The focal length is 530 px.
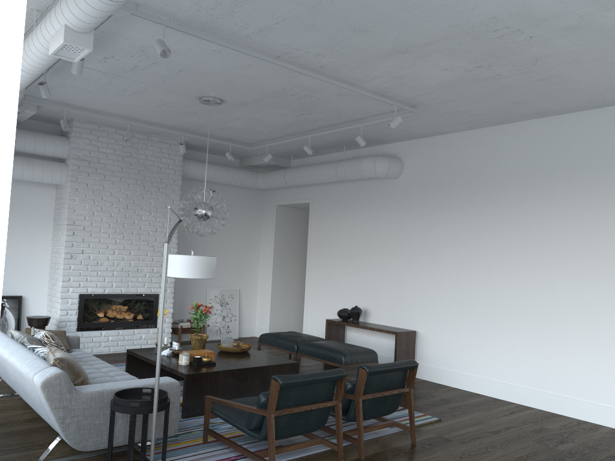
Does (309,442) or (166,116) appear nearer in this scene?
(309,442)

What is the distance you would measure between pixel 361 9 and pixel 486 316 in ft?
13.5

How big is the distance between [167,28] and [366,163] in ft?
12.7

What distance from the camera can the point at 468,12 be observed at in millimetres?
3632

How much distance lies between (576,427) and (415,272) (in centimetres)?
269

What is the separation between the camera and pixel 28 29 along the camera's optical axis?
431 centimetres

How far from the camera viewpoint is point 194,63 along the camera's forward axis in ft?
16.1

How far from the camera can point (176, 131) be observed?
7.47 m

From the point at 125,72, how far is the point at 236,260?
192 inches

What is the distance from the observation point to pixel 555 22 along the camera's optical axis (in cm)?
370

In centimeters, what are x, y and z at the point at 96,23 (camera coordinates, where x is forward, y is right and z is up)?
(299, -119, 116)

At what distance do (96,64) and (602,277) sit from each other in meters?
5.41

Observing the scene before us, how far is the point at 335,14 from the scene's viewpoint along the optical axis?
12.3ft

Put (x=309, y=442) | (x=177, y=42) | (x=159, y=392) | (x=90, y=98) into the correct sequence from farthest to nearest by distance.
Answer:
(x=90, y=98) > (x=177, y=42) > (x=309, y=442) > (x=159, y=392)

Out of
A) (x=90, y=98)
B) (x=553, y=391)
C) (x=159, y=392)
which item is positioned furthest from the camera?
(x=90, y=98)

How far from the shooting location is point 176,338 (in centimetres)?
884

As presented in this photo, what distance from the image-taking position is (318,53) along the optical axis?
177 inches

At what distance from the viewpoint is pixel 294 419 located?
374cm

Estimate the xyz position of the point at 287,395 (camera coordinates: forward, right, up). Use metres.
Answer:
(3.66, -0.14, -1.13)

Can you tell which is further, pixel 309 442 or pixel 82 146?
pixel 82 146

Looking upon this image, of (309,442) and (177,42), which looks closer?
(309,442)

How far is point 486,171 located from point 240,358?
366 cm

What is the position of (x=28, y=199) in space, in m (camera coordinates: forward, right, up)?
(7.42, -3.89, 0.43)
